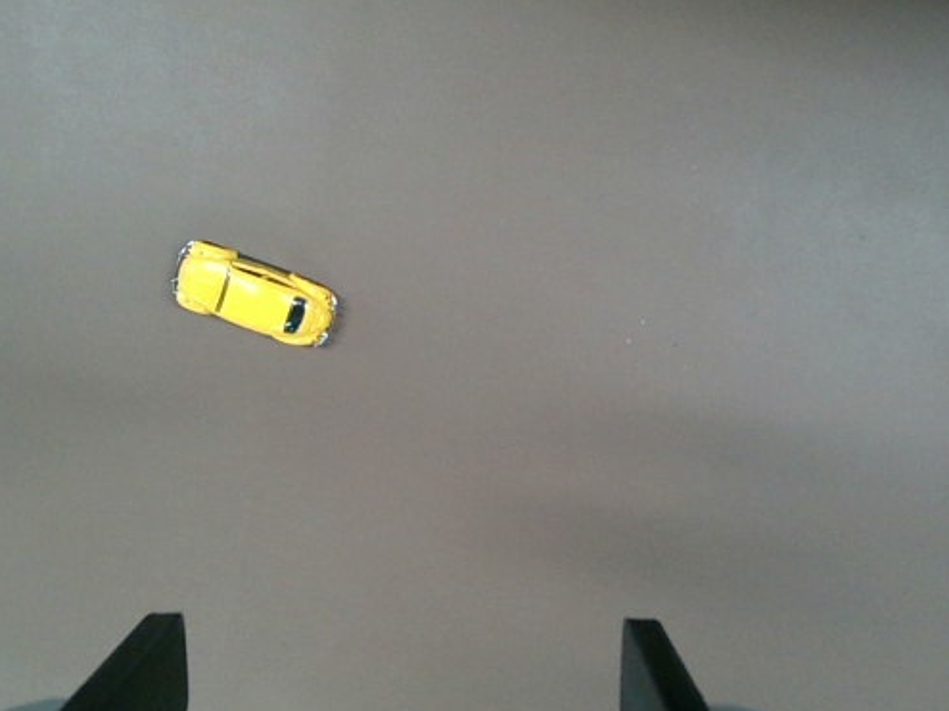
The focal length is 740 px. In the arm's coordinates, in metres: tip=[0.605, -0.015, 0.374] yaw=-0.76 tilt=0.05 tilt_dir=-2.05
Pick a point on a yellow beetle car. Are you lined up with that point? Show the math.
Yellow beetle car: at (227, 284)
Spot straight below the gripper: (431, 362)
Gap right in the picture ≈ -0.133 m
Gap up in the picture ≈ 0.060 m
Picture right, in the arm's axes = (cos(yaw), sin(yaw)) = (cos(-0.76), sin(-0.76)) = (0.725, -0.689)
Picture up, in the arm's axes = (-sin(yaw), cos(yaw)) = (0.689, 0.725)
Move = gap right × picture right + gap up × picture up = -0.133 × (0.725, -0.689) + 0.060 × (0.689, 0.725) = (-0.055, 0.135) m
Goal = tip + move = (0.605, -0.015) + (-0.055, 0.135) = (0.550, 0.120) m
Length of the move = √((-0.055)² + 0.135²) = 0.146 m
Lined up (within 0.02 m)? 0.146 ≥ 0.02, so no
